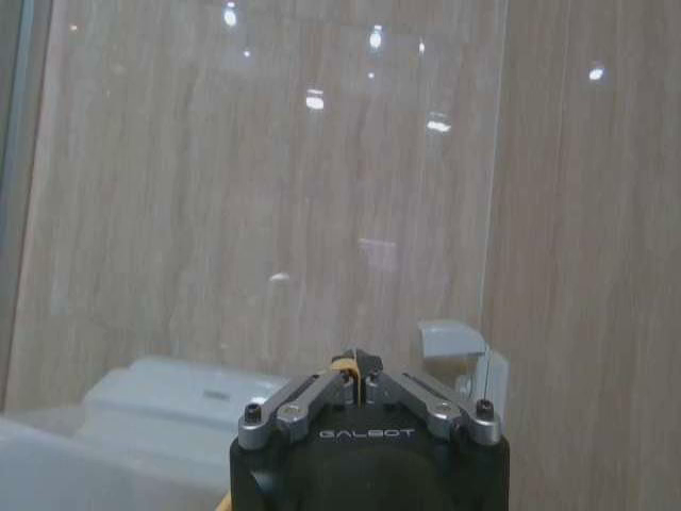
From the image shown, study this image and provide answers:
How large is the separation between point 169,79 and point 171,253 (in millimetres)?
297

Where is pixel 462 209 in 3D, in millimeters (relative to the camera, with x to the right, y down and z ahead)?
(256, -89, 738)

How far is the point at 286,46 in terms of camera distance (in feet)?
2.52

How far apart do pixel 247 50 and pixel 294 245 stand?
348mm

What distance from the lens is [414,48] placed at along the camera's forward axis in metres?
0.76

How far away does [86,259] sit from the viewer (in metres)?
0.76

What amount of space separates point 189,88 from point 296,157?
0.27 meters

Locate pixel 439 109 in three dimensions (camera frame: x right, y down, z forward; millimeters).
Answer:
(211, -254, 749)

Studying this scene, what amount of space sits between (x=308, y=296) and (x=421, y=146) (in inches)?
13.68

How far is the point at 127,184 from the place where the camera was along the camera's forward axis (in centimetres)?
76.5

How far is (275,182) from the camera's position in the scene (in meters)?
0.76

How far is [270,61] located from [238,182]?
8.55 inches

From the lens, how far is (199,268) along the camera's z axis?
2.476 feet

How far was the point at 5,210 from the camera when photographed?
0.76 metres

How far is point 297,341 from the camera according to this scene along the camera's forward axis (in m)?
0.75

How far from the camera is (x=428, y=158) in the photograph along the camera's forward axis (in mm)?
746

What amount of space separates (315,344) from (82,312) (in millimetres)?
519

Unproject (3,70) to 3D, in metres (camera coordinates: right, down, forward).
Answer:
(-0.744, -0.319, 0.752)
